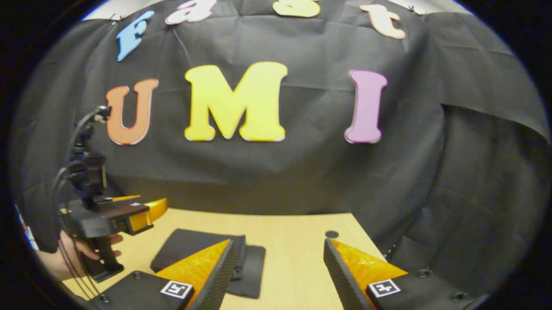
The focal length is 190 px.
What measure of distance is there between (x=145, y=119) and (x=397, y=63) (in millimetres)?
434

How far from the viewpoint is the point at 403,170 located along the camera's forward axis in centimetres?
25.7

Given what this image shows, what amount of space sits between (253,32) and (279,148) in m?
0.21

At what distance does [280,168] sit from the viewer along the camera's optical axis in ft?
0.84

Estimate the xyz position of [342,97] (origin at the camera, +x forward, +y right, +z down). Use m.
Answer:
(0.234, 0.093, -0.094)

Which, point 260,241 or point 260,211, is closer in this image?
point 260,241

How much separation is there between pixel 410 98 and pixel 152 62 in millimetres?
438

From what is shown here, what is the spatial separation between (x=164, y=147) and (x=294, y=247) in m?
0.25

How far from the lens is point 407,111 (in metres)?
0.24

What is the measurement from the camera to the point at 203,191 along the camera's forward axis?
0.27 m

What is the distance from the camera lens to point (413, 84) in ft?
0.75

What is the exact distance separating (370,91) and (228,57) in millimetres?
214

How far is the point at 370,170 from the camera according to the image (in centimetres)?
26.2

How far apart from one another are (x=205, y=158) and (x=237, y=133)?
62 millimetres

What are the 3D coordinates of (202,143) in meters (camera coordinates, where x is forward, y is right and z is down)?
(0.243, -0.105, -0.020)

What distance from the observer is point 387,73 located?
229mm

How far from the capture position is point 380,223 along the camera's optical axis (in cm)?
28.2

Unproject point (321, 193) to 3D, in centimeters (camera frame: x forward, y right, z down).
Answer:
(27.1, 7.1, 6.7)

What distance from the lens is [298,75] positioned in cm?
22.8
